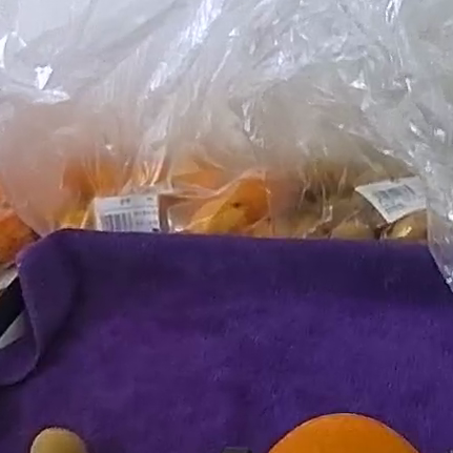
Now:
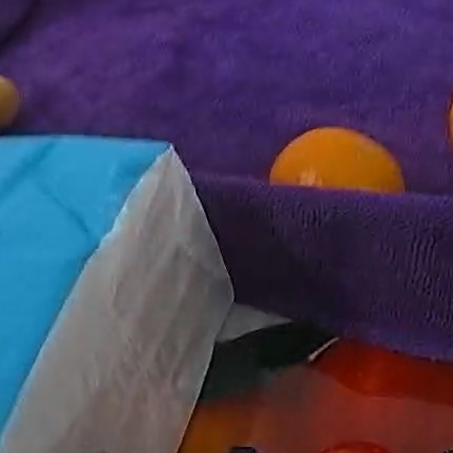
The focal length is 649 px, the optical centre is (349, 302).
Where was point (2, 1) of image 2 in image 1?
[48, 293]
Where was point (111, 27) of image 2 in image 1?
[162, 342]
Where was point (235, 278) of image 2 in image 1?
out of view
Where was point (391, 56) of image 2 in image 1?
[439, 422]
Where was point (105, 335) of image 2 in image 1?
out of view
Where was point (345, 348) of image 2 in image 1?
out of view
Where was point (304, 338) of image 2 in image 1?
out of view
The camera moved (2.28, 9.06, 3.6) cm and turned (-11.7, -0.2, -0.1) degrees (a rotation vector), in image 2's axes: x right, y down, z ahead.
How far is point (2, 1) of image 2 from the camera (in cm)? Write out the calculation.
Match in image 1: (48, 293)
Lens distortion: too large to triangulate
Estimated depth ~ 29.0 cm
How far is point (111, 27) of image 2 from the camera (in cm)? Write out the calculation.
Match in image 1: (162, 342)
Lens distortion: too large to triangulate
Estimated depth ~ 28.4 cm
